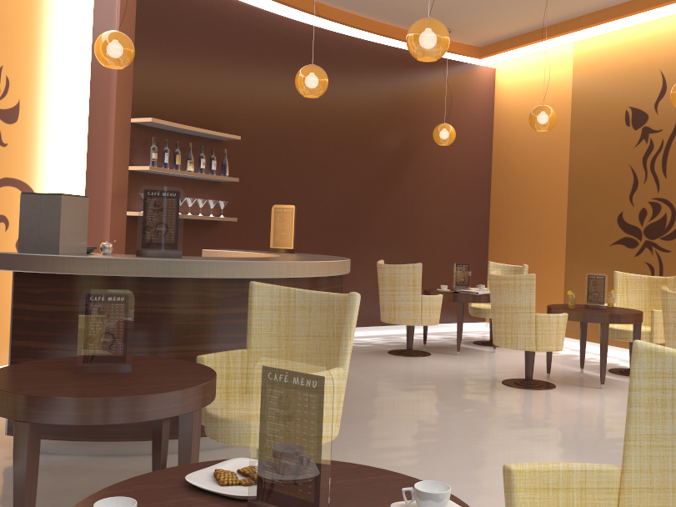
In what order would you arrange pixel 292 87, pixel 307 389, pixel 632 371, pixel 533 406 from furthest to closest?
pixel 292 87 → pixel 533 406 → pixel 632 371 → pixel 307 389

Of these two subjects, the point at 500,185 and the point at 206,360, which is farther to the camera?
the point at 500,185

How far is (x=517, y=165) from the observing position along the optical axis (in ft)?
33.3

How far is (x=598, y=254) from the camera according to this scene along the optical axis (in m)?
8.84

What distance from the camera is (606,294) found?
691cm

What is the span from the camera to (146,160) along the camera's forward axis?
7.15m

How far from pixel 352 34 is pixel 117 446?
673 centimetres

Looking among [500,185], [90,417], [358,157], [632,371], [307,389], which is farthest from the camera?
[500,185]

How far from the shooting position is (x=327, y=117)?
910 cm

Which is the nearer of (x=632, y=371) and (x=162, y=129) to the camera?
(x=632, y=371)

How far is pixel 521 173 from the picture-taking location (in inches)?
397

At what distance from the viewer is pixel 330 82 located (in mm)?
9107

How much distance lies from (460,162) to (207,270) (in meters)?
6.77

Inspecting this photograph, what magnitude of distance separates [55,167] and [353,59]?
396 cm

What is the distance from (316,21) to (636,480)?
790 centimetres

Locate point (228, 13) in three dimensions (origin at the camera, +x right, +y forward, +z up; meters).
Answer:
(-1.18, 7.98, 2.59)

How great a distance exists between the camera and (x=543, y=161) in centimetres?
971

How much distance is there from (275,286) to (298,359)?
15.5 inches

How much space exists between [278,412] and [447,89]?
30.2ft

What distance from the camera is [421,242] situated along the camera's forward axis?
10067mm

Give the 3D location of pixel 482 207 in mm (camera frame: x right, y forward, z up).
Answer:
(2082, 10573, 668)

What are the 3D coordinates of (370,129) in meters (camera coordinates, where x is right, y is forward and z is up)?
(0.42, 9.52, 1.60)

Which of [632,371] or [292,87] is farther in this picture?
[292,87]
